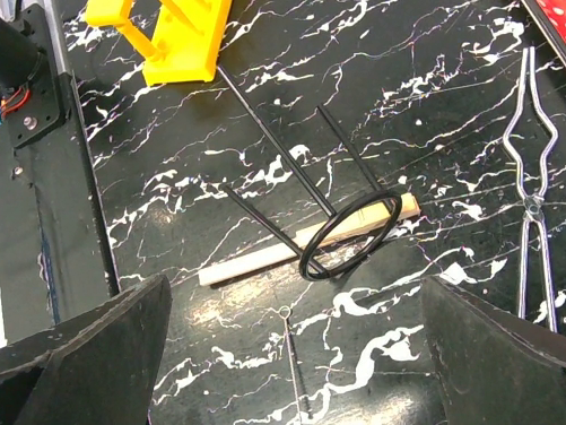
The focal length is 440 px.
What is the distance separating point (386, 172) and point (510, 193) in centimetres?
8.8

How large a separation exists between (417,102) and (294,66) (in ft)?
0.391

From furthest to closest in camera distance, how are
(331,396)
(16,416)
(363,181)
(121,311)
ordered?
(363,181) > (331,396) > (121,311) > (16,416)

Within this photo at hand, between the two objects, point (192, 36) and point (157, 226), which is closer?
point (157, 226)

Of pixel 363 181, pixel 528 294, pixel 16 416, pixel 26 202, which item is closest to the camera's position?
pixel 16 416

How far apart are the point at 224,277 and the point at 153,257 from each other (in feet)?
0.264

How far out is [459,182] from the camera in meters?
0.314

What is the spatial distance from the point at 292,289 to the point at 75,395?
0.828 feet

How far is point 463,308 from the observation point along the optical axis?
10.8 centimetres

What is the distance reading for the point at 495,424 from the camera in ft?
0.294

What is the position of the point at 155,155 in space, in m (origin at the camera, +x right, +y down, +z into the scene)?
(-0.121, -0.054, 0.427)

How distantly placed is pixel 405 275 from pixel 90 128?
356mm

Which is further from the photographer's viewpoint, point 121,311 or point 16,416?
point 121,311

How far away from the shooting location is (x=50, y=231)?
0.440 meters

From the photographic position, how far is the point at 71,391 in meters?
0.085

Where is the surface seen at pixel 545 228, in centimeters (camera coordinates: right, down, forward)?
(17.2, 1.1, 28.2)

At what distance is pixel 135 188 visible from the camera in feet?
1.386

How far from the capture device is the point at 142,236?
400 mm

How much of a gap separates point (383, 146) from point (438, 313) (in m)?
0.235

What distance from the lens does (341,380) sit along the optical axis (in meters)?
0.298

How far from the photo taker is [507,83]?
326 millimetres

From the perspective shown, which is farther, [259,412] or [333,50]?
[333,50]

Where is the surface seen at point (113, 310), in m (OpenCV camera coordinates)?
(-0.042, 0.024, 0.111)
